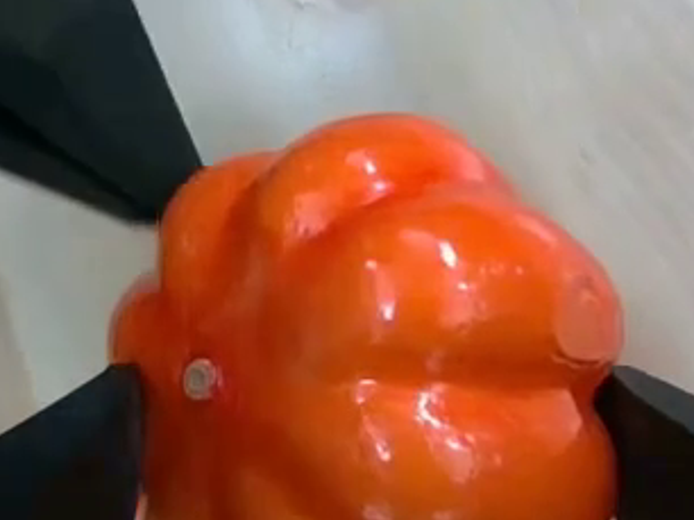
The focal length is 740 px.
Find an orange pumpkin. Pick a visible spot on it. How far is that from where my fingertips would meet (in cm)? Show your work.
Where the fingertips would meet: at (392, 406), depth ≈ 10.9 cm
Orange pumpkin: at (370, 330), depth ≈ 8.0 cm
Forward = object depth - fingertip depth = 8.0 - 10.9 = -2.9 cm
Right of the fingertips ≈ -0.5 cm
Down from the fingertips ≈ -1.3 cm
Straight-line distance = sqrt(forward^2 + right^2 + down^2) = sqrt((-2.9)^2 + (-0.5)^2 + (-1.3)^2) = 3.2 cm
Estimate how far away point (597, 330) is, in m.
0.09
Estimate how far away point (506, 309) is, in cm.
8.0
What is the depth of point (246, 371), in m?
0.09
